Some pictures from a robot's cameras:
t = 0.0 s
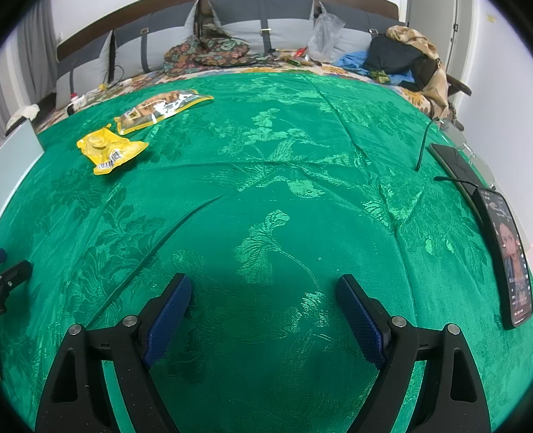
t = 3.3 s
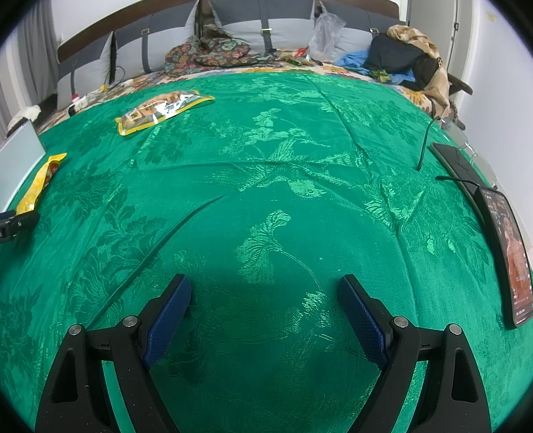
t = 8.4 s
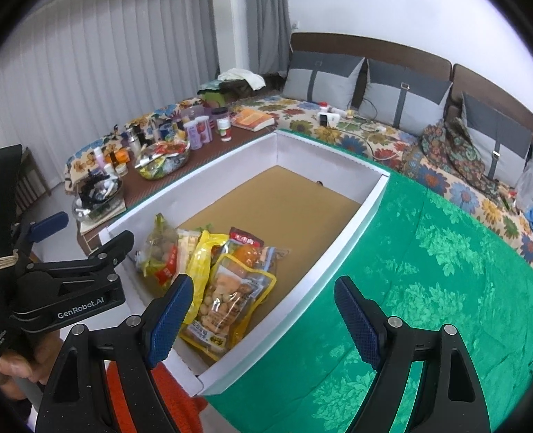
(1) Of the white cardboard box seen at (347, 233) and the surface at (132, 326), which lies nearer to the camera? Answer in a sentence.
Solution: The surface at (132, 326) is nearer.
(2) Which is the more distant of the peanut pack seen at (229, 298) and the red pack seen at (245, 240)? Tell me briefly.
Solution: The red pack, I'd say.
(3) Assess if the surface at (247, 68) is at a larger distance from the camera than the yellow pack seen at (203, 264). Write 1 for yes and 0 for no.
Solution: 1
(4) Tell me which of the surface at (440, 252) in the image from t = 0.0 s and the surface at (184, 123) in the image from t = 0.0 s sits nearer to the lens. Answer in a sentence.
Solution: The surface at (440, 252) in the image from t = 0.0 s is closer to the camera.
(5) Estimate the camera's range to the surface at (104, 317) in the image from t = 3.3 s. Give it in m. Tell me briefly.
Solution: Close to 0.099 meters.
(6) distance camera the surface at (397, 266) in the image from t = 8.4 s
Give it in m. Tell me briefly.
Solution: Estimated at 0.345 meters.
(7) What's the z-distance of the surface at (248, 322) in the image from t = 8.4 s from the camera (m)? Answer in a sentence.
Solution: I'd say 0.299 meters.
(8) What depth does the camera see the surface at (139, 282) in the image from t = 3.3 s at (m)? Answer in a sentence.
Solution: It's about 0.117 meters away.
